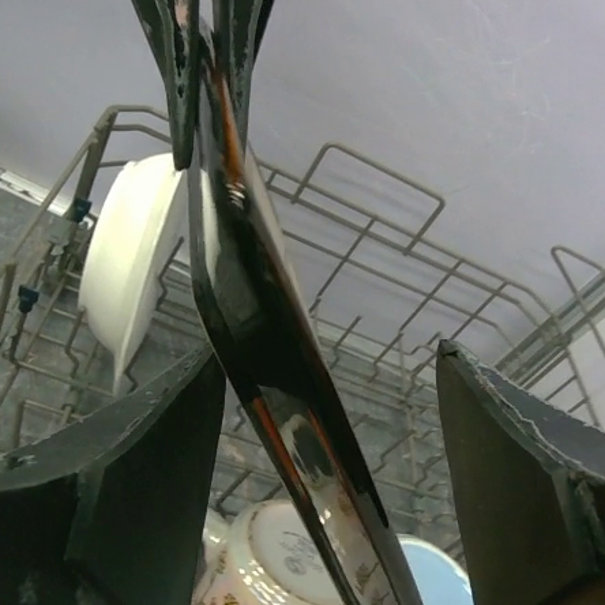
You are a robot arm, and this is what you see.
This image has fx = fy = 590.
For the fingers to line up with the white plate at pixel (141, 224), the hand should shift 11.6 cm left.
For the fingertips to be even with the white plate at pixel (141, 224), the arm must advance 17.2 cm.
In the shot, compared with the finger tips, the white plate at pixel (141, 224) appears higher.
